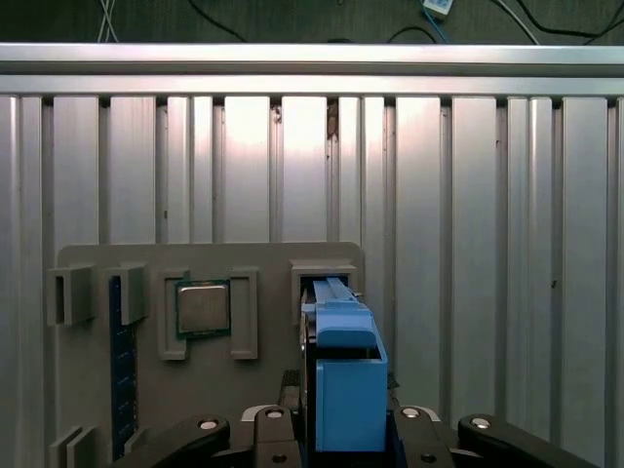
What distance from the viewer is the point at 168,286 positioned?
0.253m

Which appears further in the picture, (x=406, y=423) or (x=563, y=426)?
(x=563, y=426)

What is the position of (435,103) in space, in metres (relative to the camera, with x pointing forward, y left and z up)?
(0.271, -0.088, 0.095)

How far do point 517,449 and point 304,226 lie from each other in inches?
7.60

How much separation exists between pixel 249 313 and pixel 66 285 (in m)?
0.115

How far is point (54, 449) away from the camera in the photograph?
0.240 metres

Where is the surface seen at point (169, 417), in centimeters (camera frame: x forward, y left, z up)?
(26.3, 9.6, -12.3)

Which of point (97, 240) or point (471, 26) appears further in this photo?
point (471, 26)

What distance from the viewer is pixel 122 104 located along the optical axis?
0.269 m

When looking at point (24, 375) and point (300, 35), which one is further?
point (300, 35)

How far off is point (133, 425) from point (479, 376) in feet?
0.789

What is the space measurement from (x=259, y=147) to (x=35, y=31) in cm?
125.2

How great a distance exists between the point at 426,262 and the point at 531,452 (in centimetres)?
18.3

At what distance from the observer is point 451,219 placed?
0.897 ft

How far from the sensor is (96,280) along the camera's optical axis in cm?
26.0

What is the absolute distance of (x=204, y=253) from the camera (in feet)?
0.858

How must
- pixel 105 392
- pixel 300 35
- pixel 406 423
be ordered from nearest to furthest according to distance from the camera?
pixel 406 423, pixel 105 392, pixel 300 35

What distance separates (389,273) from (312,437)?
0.174 meters

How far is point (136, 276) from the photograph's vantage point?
25.1 cm

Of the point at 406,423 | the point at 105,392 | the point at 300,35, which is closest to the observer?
the point at 406,423

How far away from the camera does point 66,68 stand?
10.62 inches

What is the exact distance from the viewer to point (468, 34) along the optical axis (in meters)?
1.113

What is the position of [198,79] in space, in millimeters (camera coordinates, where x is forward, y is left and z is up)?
(269, 78, 111)
